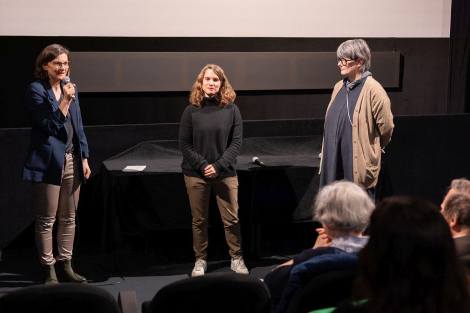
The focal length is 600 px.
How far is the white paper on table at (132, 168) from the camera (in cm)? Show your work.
Edges: (123, 168), (145, 168)
Actual span ≈ 15.0 cm
Span in the image = 145 - 123 = 22 px
Distance = focal length · actual span / span in the image = 600 · 15.0 / 22 = 409.1 cm
